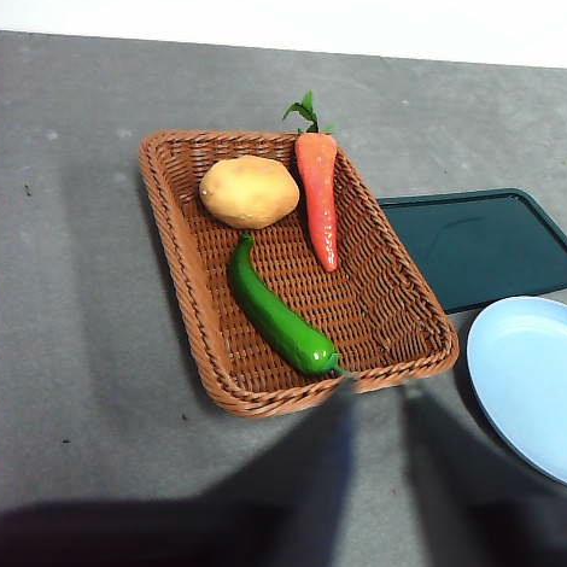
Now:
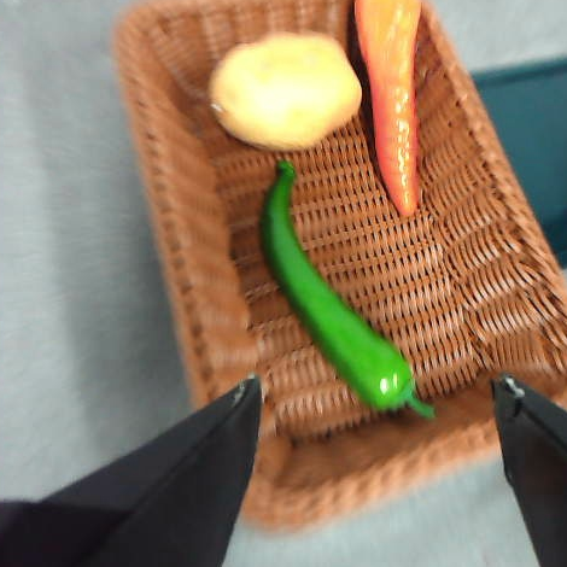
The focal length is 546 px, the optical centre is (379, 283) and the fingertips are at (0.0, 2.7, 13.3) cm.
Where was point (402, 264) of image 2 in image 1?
[327, 300]
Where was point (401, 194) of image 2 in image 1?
[326, 255]
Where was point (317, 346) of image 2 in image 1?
[268, 343]
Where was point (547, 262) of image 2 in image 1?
[423, 284]
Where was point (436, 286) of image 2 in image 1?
[351, 315]
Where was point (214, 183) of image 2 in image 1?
[197, 246]
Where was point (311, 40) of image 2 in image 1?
[268, 160]
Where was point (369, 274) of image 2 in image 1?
[304, 304]
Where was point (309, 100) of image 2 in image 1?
[266, 191]
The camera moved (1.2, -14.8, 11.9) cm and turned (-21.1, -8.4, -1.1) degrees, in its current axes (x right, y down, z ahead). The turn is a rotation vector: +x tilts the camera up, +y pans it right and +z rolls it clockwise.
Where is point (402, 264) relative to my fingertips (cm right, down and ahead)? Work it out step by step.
In image 1: (327, 300)
Lens distortion: small
Without the rotation = (327, 300) rotated by (21.1, 8.4, 1.1) degrees = (409, 91)
Parallax in y = 91 − 264 = -173 px
Pixels from centre = 91 − 283 = -192 px
Depth = (focal length × move down − pixels from centre × move ahead) / parallax = (546 × (-14.8) − (-192) × 11.9) / (-173) = (-8080.8 − (-2284.8)) / (-173) = -5796 / (-173) = 33.5 cm
Right of the camera = (x − centre x) × depth / focal length = (402 − 379) × 33.5 / 546 = 1.4 cm
Down from the camera = (y − centre y) × depth / focal length = (264 − 283) × 33.5 / 546 = -1.2 cm
From the fingertips = (right, down, depth) − fingertips = (1.4, -1.2, 33.5) − (0.0, 2.7, 13.3) = (1.4, -3.9, 20.2) cm
Between the fingers? no
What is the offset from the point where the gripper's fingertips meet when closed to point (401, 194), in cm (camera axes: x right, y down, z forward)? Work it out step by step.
In image 1: (326, 255)
Lens distortion: small
Without the rotation = (326, 255) rotated by (21.1, 8.4, 1.1) degrees = (409, 39)
Parallax in y = 39 − 194 = -155 px
Pixels from centre = 39 − 283 = -244 px
Depth = (focal length × move down − pixels from centre × move ahead) / parallax = (546 × (-14.8) − (-244) × 11.9) / (-155) = (-8080.8 − (-2903.6)) / (-155) = -5177.2 / (-155) = 33.4 cm
Right of the camera = (x − centre x) × depth / focal length = (401 − 379) × 33.4 / 546 = 1.3 cm
Down from the camera = (y − centre y) × depth / focal length = (194 − 283) × 33.4 / 546 = -5.4 cm
From the fingertips = (right, down, depth) − fingertips = (1.3, -5.4, 33.4) − (0.0, 2.7, 13.3) = (1.3, -8.1, 20.1) cm
Between the fingers? no
